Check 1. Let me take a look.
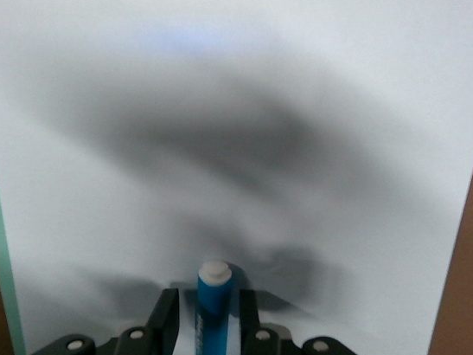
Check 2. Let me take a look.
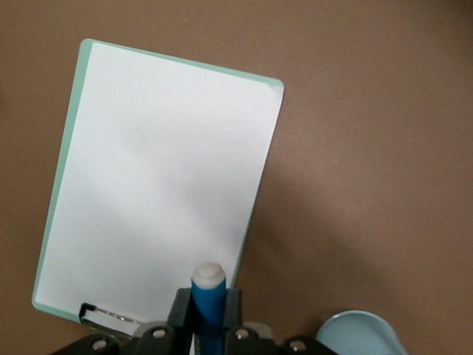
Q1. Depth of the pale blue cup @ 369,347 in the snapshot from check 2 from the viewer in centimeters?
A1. The camera is 26.8 cm from the pale blue cup @ 369,347 in the snapshot from check 2.

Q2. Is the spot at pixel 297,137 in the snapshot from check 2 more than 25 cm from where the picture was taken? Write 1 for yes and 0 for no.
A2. 1

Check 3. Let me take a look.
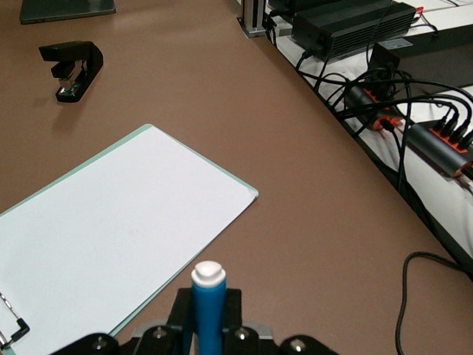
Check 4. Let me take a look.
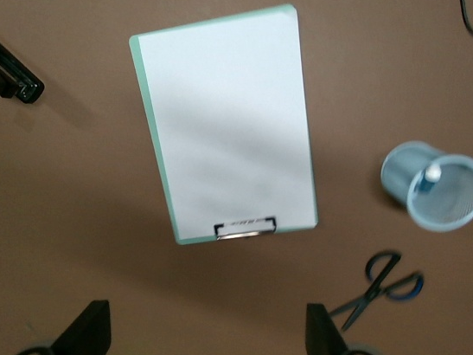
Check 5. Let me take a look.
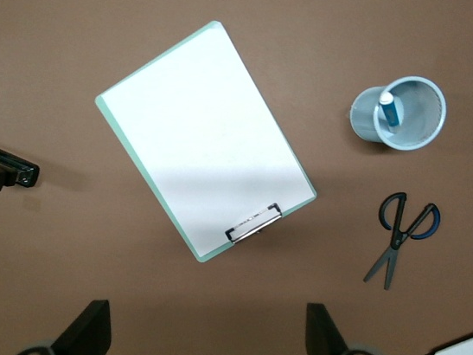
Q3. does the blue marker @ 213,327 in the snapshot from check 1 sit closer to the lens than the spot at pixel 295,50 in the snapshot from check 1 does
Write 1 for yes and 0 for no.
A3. 0

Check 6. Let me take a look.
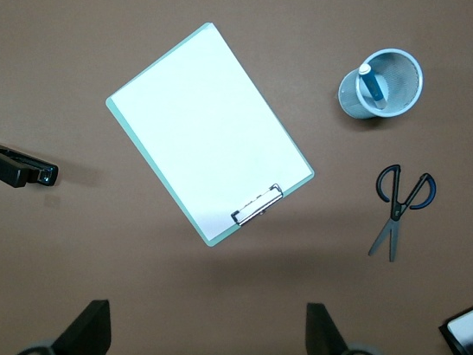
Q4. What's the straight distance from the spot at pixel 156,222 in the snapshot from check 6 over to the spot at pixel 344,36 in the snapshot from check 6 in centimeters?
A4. They're about 43.9 cm apart.

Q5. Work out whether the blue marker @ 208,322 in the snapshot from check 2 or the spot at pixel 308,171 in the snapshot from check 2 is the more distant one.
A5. I'd go with the spot at pixel 308,171 in the snapshot from check 2.

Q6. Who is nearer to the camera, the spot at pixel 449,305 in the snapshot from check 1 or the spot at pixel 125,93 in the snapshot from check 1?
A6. Looks like the spot at pixel 125,93 in the snapshot from check 1.

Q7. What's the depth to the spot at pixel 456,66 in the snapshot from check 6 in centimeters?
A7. The spot at pixel 456,66 in the snapshot from check 6 sits about 54.3 cm away.

